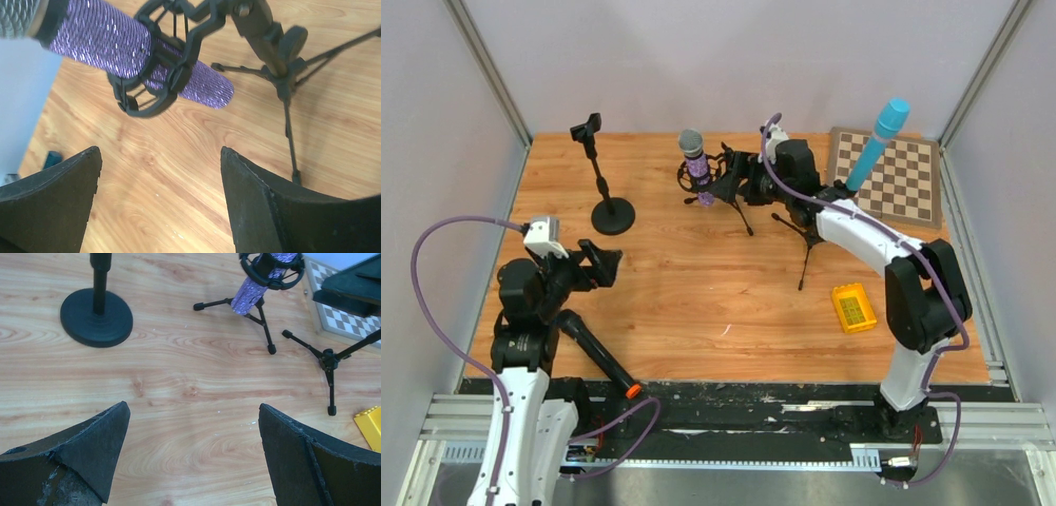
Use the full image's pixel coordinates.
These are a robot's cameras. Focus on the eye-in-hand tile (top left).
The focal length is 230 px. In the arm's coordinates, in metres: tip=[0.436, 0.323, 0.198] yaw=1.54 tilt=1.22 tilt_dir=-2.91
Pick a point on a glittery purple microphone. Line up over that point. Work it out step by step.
Glittery purple microphone: at (103, 39)
Going straight down, the gripper lands at: (244, 167)
Gap right in the image ≈ -0.003 m
Gap up in the image ≈ 0.060 m
Image right, in the arm's axes = (cos(yaw), sin(yaw)) = (cos(1.54), sin(1.54)) = (0.031, 1.000)
Image up, in the arm's axes = (-sin(yaw), cos(yaw)) = (-1.000, 0.031)
Move = gap right × image right + gap up × image up = -0.003 × (0.031, 1.000) + 0.060 × (-1.000, 0.031) = (-0.060, -0.001) m
Goal = tip + move = (0.436, 0.323) + (-0.060, -0.001) = (0.376, 0.322) m
Distance to move = √((-0.060)² + (-0.001)²) = 0.060 m
Lined up before moving (within 0.02 m)? 0.060 ≥ 0.02, so no
